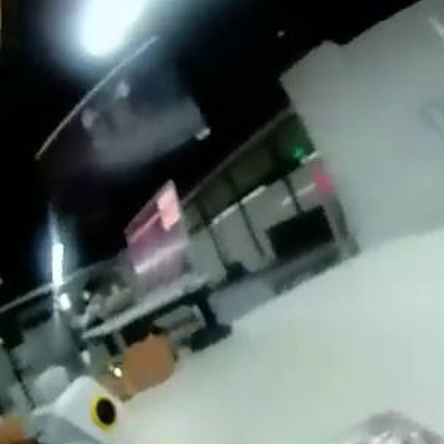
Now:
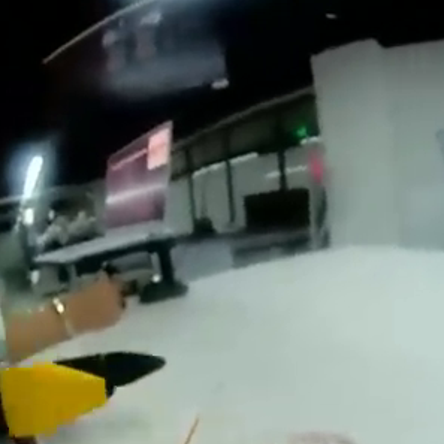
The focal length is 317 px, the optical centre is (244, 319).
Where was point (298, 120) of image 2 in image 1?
[291, 142]
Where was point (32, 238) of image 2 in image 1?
[74, 321]
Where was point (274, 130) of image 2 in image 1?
[272, 159]
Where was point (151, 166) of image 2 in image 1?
[167, 226]
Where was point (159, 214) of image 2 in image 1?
[187, 268]
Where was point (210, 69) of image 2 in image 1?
[189, 122]
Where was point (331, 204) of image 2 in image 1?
[347, 212]
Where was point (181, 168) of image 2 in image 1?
[198, 220]
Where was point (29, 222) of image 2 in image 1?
[66, 306]
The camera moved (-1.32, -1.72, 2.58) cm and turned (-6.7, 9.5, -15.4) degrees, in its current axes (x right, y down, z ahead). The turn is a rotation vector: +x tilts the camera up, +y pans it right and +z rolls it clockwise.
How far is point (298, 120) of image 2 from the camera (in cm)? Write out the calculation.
In image 1: (291, 142)
Lens distortion: too large to triangulate
Depth by eye ≈ 309.4 cm
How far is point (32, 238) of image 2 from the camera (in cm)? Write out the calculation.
In image 1: (74, 321)
Lens distortion: too large to triangulate
Depth by eye ≈ 365.2 cm
